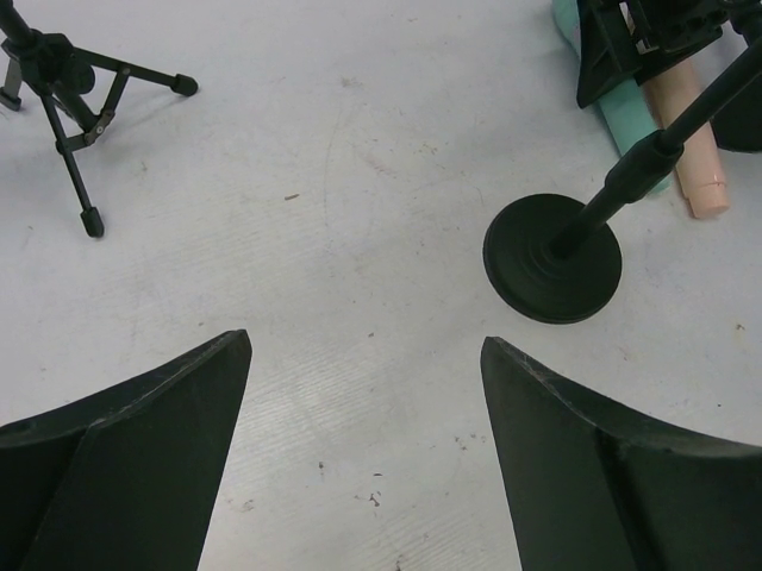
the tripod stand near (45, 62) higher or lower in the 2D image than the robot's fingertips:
Higher.
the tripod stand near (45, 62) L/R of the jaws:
Left.
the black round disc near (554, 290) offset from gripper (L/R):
Right by 13.7 cm.
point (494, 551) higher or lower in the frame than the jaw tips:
Lower.
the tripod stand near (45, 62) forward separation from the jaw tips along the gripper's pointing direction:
21.8 cm.
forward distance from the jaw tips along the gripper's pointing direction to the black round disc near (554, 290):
14.6 cm.
